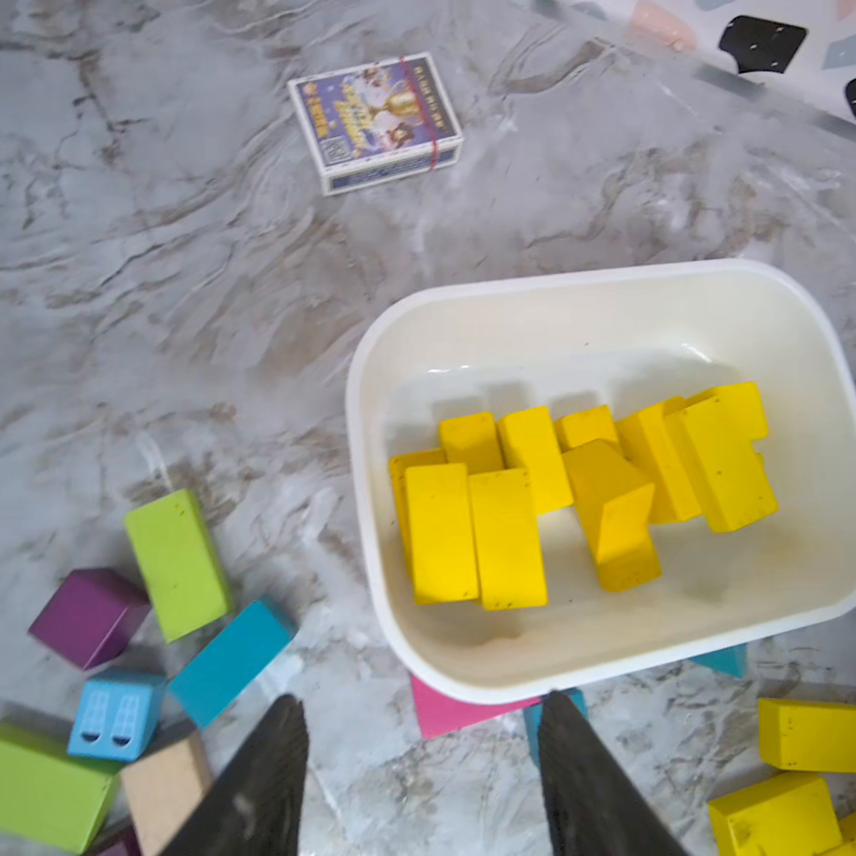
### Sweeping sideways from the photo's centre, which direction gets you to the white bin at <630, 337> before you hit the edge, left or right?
Right

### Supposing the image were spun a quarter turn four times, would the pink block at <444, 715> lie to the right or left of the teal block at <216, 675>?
Right

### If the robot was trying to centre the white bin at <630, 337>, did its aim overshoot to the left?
Yes

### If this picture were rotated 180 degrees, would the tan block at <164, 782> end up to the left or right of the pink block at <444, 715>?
Right

